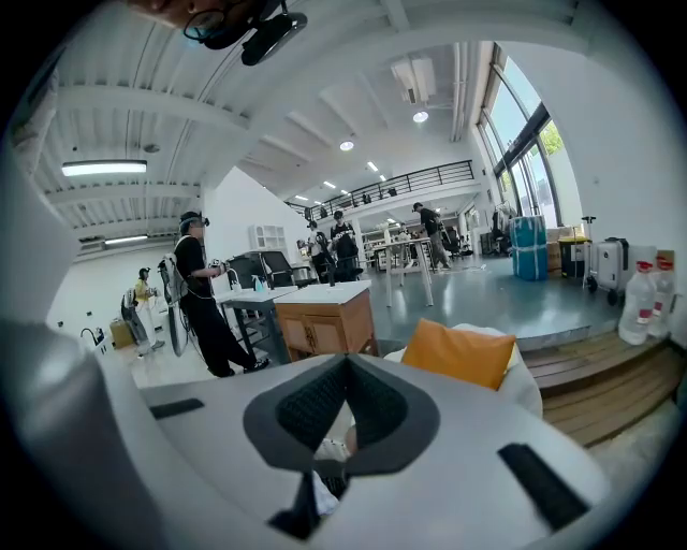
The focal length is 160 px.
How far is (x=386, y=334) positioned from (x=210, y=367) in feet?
5.479

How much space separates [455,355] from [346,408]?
0.776 m

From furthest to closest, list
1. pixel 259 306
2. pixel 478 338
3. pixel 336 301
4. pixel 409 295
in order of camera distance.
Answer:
pixel 409 295
pixel 259 306
pixel 336 301
pixel 478 338

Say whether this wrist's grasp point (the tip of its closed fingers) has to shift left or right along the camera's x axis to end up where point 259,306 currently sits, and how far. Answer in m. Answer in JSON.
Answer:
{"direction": "left", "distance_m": 0.732}

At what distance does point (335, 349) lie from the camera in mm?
915

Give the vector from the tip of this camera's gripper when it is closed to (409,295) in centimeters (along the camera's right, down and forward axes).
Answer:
(89.9, 24.2, 209.4)

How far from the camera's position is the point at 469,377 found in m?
0.484

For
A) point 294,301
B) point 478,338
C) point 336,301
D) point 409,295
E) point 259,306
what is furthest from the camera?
point 409,295

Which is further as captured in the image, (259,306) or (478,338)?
(259,306)

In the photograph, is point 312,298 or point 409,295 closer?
point 312,298

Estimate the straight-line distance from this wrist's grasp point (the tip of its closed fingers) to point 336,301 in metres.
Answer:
0.771

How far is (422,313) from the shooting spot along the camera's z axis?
1.552 metres

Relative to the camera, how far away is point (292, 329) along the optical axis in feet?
3.533

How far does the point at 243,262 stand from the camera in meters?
2.469

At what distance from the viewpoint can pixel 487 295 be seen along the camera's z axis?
5.125ft

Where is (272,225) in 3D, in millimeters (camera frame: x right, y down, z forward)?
(-2171, -1463, 4383)

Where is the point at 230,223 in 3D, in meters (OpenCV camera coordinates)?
(-2.651, -1.168, 3.150)

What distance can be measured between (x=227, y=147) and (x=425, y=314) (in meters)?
3.342

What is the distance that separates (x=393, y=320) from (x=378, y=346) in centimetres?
38.4

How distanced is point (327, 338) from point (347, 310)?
222 mm

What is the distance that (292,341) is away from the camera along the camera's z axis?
1100mm

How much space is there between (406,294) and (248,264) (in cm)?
257.5

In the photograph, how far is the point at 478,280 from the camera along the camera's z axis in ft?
7.263

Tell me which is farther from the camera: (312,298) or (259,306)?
(259,306)

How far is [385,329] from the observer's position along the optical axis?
1.389 metres

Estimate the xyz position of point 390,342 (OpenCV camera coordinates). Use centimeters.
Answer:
(33.6, 51.6, 117.3)
